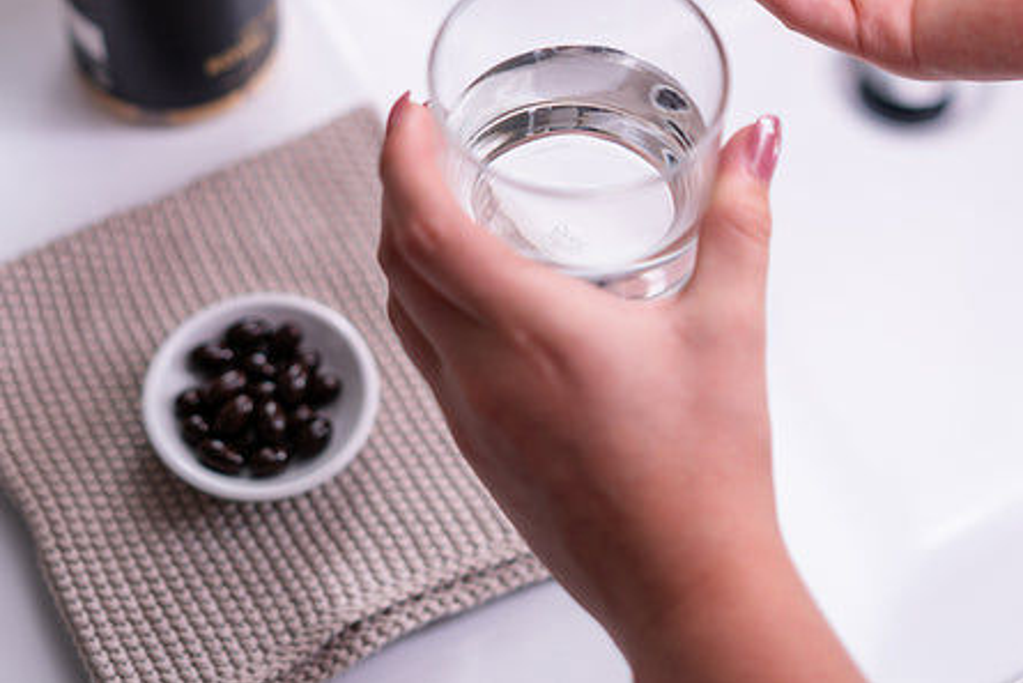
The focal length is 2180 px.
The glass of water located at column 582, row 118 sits 66.0 cm from the camera.
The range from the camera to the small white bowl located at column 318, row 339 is 69.6 cm.
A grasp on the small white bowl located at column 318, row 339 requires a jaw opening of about 7.5 cm.
